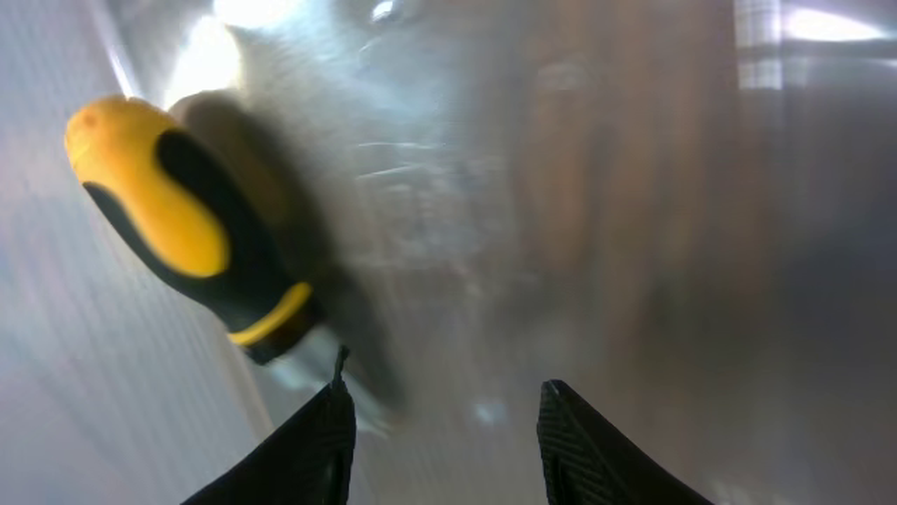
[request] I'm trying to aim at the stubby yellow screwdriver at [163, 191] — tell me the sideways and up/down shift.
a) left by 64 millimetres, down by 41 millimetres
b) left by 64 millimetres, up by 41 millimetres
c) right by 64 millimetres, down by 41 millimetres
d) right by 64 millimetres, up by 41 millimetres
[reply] b
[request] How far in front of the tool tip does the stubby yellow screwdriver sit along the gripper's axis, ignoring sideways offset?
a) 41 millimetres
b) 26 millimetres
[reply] b
